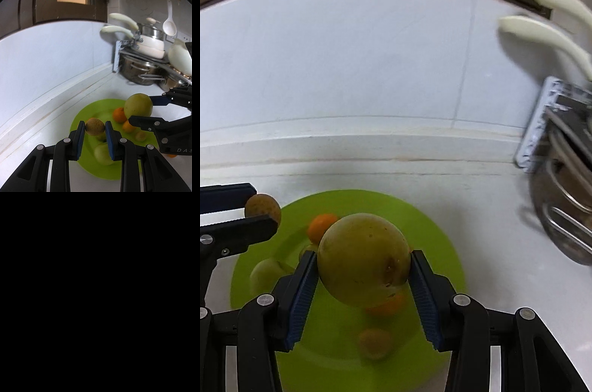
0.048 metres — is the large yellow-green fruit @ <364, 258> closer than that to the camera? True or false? false
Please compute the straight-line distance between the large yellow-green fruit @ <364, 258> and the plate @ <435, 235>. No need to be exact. roughly 0.15 metres
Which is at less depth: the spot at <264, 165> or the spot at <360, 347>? the spot at <360, 347>
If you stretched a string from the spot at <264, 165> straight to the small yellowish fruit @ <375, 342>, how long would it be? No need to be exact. roughly 0.29 metres
